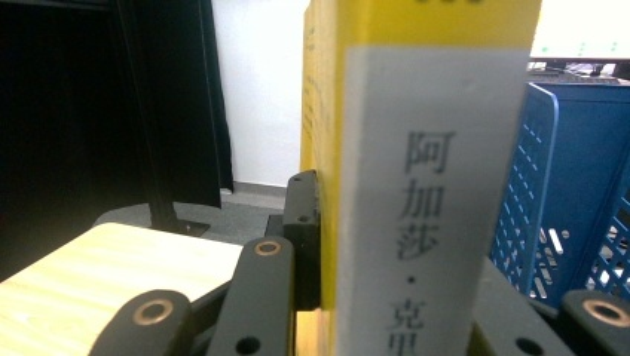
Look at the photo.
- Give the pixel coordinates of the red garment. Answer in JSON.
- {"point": null}
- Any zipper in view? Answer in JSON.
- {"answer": false}
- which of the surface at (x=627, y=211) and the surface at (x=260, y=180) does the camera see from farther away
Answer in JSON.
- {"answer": "surface at (x=260, y=180)"}
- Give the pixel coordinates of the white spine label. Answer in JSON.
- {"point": [427, 208]}
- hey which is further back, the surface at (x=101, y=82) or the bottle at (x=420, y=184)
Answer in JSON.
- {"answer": null}
